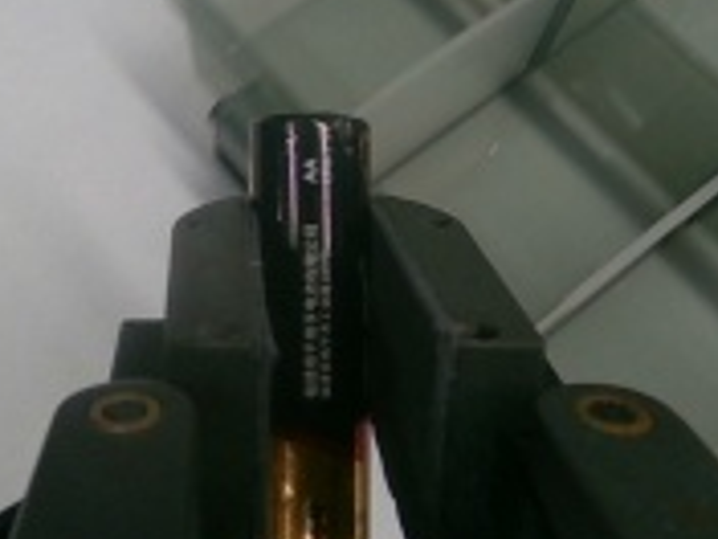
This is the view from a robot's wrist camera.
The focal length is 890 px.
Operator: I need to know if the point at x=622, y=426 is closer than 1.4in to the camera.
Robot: Nope.
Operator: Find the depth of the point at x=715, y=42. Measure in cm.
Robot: 22.0cm.
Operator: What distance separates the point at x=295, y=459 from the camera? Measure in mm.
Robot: 98mm.
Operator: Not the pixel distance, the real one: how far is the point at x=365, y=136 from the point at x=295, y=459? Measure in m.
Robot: 0.039m.
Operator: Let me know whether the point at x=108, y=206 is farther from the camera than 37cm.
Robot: Nope.
